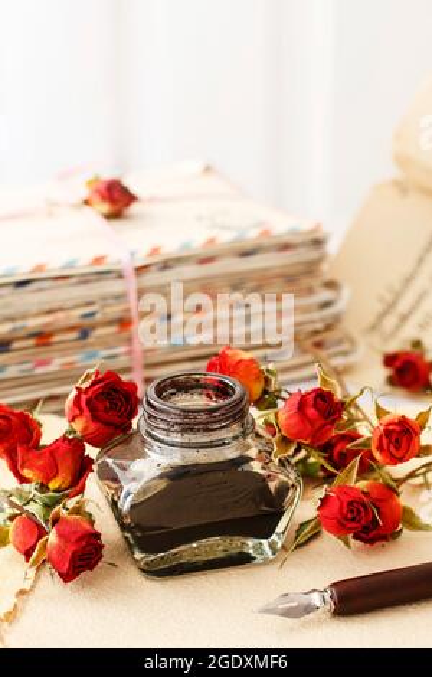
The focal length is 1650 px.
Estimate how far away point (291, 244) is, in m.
0.698
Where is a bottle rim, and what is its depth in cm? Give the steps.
Location: (193, 405)
Opposite edges: (143, 412), (248, 399)
Apparent size = √((248 − 143)² + (412 − 399)²) = 106 px
Physical size ≈ 3.1 cm
Distance from the camera = focal length × physical size ÷ apparent size = 1650 × 3.1 ÷ 106 = 48.3 cm
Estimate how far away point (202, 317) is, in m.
0.685
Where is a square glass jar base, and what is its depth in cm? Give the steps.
Location: (206, 556)
Opposite edges: (137, 563), (280, 546)
Apparent size = √((280 − 137)² + (563 − 546)²) = 144 px
Physical size ≈ 4.4 cm
Distance from the camera = focal length × physical size ÷ apparent size = 1650 × 4.4 ÷ 144 = 50.4 cm
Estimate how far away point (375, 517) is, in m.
0.503
